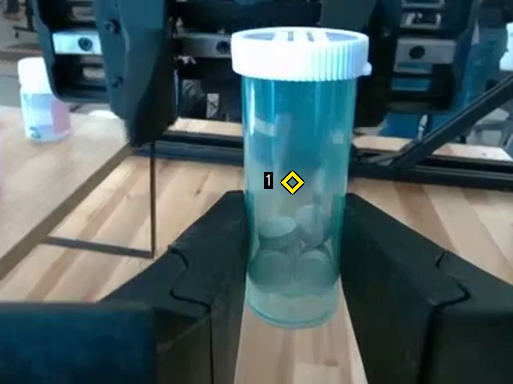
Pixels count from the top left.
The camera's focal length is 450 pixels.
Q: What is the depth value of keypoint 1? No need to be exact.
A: 4 in
